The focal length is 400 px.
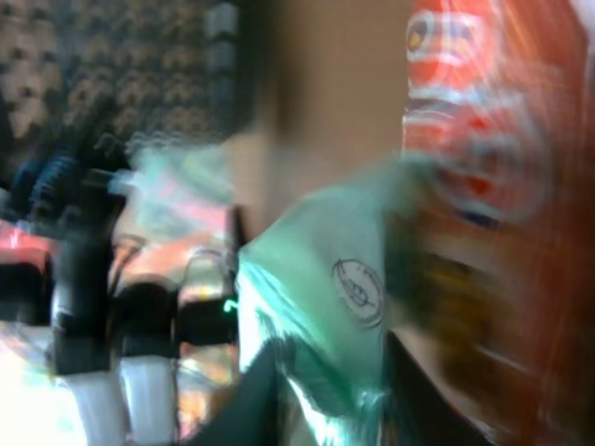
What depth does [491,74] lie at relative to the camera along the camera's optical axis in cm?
9.0

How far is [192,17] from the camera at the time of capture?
40.1 centimetres

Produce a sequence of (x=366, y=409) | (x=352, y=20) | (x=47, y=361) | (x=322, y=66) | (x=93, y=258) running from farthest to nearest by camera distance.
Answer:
(x=47, y=361), (x=93, y=258), (x=322, y=66), (x=352, y=20), (x=366, y=409)

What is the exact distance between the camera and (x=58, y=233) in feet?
1.16

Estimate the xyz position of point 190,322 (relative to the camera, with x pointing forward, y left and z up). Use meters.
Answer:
(0.472, 0.123, -0.115)

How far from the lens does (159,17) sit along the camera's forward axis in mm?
391

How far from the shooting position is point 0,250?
0.39 metres

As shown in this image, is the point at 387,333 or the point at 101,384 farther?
the point at 101,384

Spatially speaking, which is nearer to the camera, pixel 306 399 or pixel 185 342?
pixel 306 399

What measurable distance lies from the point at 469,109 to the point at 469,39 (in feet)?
0.06

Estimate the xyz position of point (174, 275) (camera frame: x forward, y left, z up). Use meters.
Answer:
(1.136, 0.339, -0.146)

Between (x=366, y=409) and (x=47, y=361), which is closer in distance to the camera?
(x=366, y=409)

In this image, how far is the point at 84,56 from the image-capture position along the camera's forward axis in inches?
15.30

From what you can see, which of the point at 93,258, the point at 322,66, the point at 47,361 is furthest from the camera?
the point at 47,361

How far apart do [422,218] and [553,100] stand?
0.127 feet

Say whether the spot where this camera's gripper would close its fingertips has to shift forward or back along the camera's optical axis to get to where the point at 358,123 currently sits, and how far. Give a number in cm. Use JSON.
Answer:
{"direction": "forward", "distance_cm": 11.0}

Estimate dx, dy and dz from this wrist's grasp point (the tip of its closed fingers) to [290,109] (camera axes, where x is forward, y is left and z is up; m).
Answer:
(0.238, 0.011, 0.128)

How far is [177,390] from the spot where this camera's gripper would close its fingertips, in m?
0.46

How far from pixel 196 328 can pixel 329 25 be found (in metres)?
0.36

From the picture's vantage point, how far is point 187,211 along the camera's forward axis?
102.2 centimetres

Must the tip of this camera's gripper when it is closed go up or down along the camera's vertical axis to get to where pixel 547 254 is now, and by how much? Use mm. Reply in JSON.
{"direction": "up", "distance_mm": 28}

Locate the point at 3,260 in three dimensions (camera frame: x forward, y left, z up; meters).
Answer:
(0.389, 0.274, -0.035)

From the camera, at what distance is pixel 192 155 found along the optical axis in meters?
0.94

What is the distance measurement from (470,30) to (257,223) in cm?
41.2

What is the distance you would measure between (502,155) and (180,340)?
440 mm

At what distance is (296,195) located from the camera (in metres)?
0.32

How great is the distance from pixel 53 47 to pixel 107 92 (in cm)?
5.6
